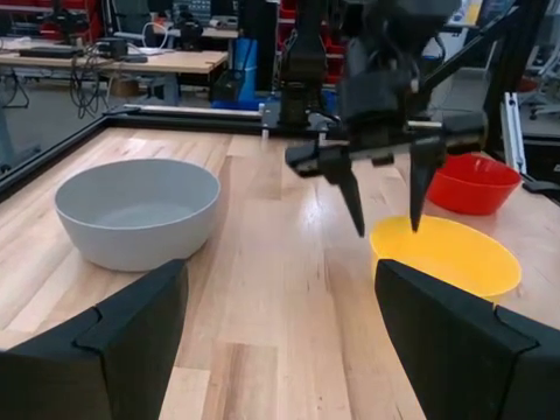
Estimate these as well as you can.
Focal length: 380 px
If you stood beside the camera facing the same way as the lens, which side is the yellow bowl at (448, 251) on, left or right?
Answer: right
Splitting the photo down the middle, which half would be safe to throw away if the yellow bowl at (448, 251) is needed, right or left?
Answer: left
